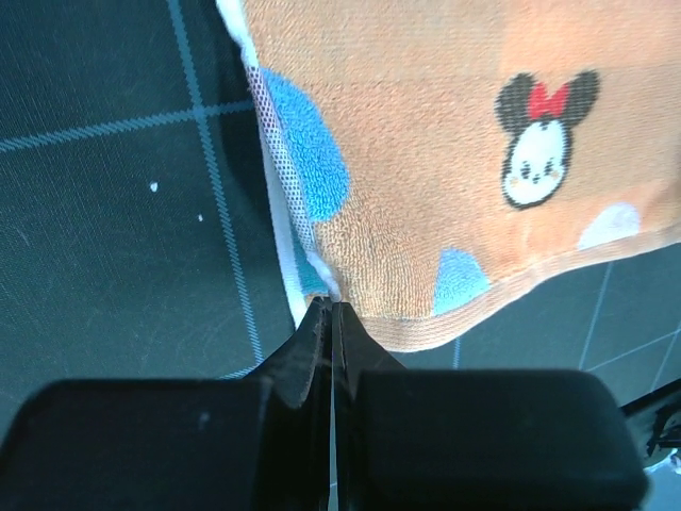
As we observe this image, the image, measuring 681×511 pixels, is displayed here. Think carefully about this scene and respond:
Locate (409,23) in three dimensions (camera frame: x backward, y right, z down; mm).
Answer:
(-135, 22, -76)

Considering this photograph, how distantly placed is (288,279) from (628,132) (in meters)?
0.172

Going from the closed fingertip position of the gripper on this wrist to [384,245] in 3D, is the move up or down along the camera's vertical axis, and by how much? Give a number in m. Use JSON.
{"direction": "up", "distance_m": 0.023}

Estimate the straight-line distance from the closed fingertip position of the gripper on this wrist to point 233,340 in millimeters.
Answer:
50

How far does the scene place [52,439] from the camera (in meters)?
0.031

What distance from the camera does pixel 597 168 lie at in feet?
0.647

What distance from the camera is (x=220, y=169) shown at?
13.9 cm

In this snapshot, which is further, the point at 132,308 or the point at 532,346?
the point at 532,346

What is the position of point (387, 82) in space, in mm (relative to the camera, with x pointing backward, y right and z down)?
(-141, 16, -60)

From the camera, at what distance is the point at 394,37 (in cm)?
13.5

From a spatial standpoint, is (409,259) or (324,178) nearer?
(324,178)

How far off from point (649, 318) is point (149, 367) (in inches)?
13.03

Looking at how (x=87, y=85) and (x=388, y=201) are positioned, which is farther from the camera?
(x=388, y=201)

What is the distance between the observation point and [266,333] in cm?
17.7

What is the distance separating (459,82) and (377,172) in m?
0.044

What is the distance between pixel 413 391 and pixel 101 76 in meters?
0.126

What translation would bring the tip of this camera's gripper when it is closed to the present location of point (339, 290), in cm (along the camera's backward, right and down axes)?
(-1.3, 0.3, -0.6)

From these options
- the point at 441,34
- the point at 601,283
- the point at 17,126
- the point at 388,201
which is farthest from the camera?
the point at 601,283

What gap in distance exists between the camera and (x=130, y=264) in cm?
14.2

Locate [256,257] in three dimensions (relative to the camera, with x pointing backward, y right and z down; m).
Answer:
(-0.159, -0.032, 0.000)

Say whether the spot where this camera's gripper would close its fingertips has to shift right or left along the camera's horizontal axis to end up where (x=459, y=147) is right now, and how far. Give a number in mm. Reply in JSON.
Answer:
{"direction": "right", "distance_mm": 49}

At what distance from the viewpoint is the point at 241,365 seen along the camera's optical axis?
18.0 cm

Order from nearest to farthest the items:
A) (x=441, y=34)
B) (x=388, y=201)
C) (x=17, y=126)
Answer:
1. (x=17, y=126)
2. (x=441, y=34)
3. (x=388, y=201)

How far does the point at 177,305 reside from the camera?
156mm

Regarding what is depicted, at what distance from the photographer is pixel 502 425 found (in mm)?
32

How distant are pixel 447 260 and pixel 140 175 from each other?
125 millimetres
